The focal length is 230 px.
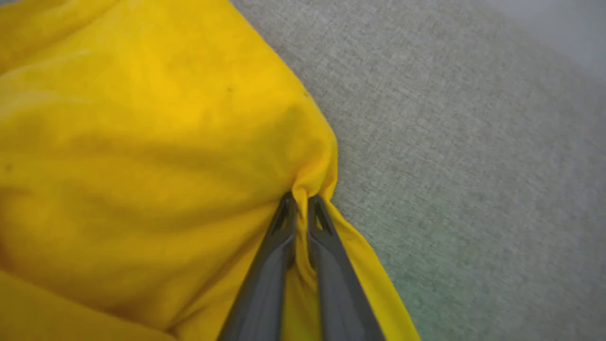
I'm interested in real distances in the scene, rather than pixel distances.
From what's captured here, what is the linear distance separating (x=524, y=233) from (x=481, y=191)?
0.03 metres

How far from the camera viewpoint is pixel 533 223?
11.4 cm

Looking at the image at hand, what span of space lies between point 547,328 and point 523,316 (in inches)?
0.70

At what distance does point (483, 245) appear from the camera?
0.11 metres

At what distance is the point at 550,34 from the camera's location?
14.5 cm

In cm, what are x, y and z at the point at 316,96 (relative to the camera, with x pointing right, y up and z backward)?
(0.7, 3.3, -10.6)

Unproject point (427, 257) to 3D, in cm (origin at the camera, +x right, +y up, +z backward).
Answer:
(5.6, -3.9, -10.2)

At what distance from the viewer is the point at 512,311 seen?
0.10 metres

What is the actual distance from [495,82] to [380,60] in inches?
2.73

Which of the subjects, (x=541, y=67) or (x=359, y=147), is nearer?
(x=359, y=147)

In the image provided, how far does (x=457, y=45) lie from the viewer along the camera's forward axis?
126 mm

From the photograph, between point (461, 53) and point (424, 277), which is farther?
point (461, 53)

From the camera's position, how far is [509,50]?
13.3 centimetres

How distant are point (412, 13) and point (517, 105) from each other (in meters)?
0.08

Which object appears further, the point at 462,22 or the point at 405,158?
the point at 462,22

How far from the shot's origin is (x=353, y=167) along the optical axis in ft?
0.34

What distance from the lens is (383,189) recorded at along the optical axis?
104mm
